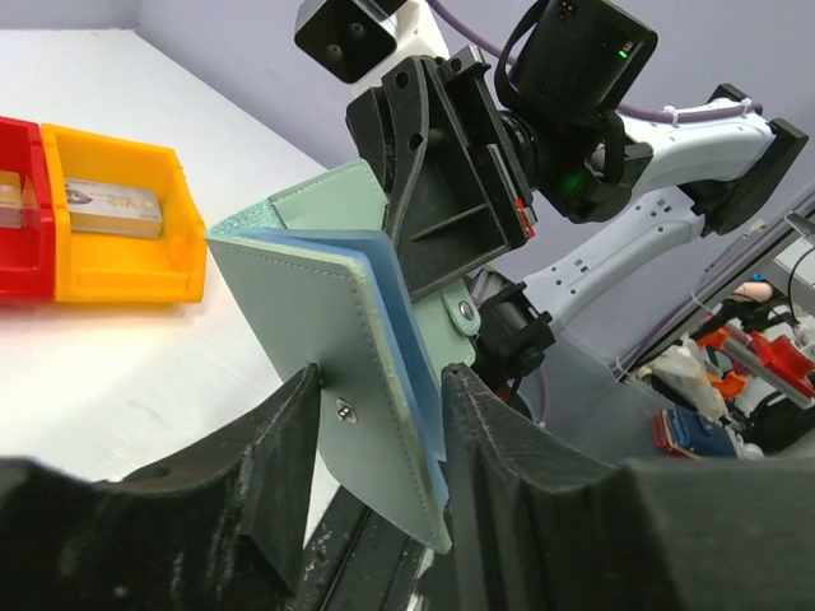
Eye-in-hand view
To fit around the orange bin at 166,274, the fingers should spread five inches.
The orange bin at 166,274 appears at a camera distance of eighteen inches.
